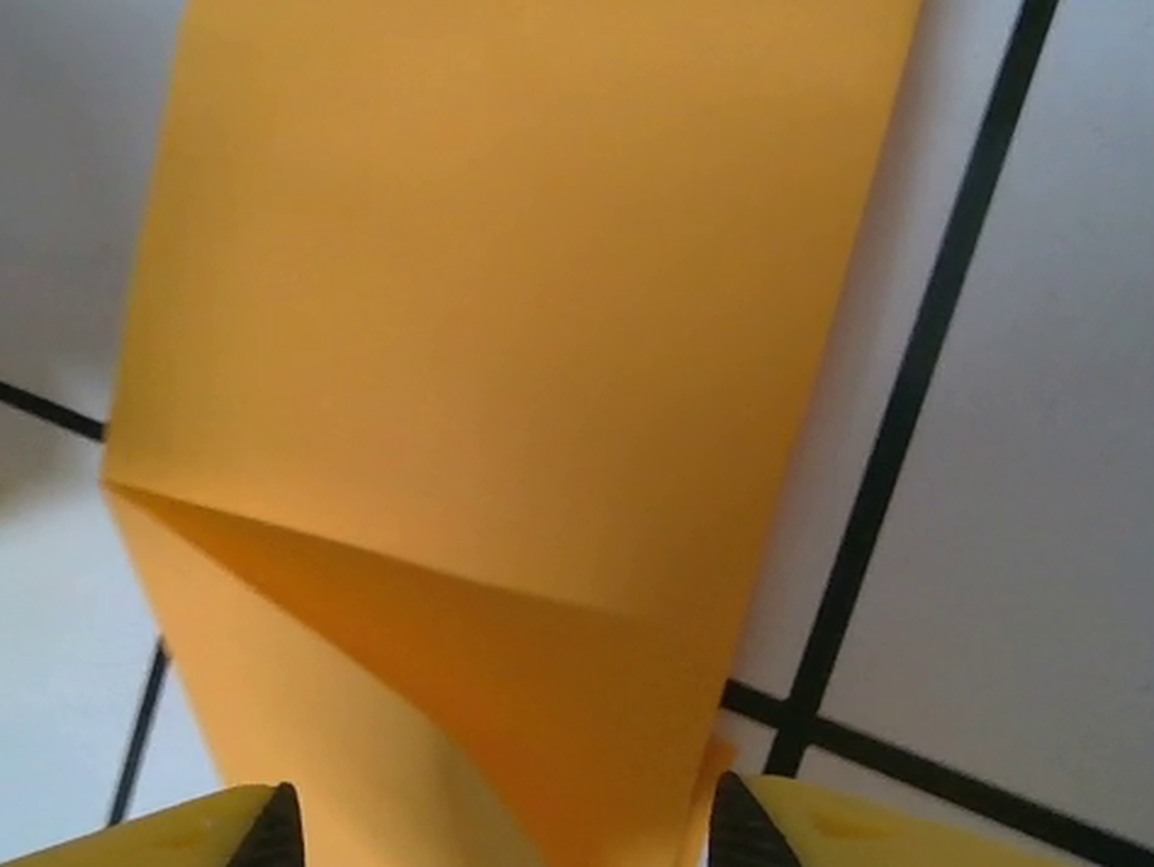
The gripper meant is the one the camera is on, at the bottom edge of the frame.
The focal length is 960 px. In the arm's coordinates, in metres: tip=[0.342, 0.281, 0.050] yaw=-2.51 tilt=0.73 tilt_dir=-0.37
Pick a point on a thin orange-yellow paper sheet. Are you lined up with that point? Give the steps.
Thin orange-yellow paper sheet: pixel (517, 164)
Spot straight below the gripper: (618, 778)
Gap right in the picture ~ -0.010 m
Gap up in the picture ~ 0.083 m
Picture right, in the arm's axes = (cos(yaw), sin(yaw)) = (cos(-2.51), sin(-2.51)) = (-0.807, -0.590)
Picture up, in the arm's axes = (-sin(yaw), cos(yaw)) = (0.590, -0.807)
Move = gap right * picture right + gap up * picture up = -0.010 * (-0.807, -0.590) + 0.083 * (0.590, -0.807) = (0.057, -0.061) m
New position = tip + move = (0.342, 0.281) + (0.057, -0.061) = (0.399, 0.220) m
Distance to move = sqrt(0.057**2 + (-0.061)**2) = 0.083 m
Lined up (within 0.02 m)? 0.083 >= 0.02, so no
